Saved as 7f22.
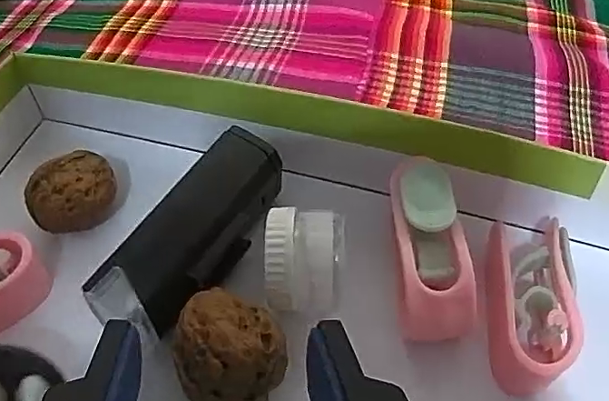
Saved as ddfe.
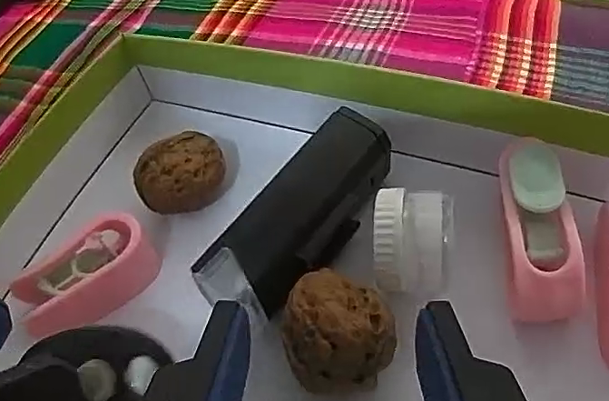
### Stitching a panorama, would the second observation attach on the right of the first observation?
No.

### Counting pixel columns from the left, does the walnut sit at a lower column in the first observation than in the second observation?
Yes.

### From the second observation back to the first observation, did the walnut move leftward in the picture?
Yes.

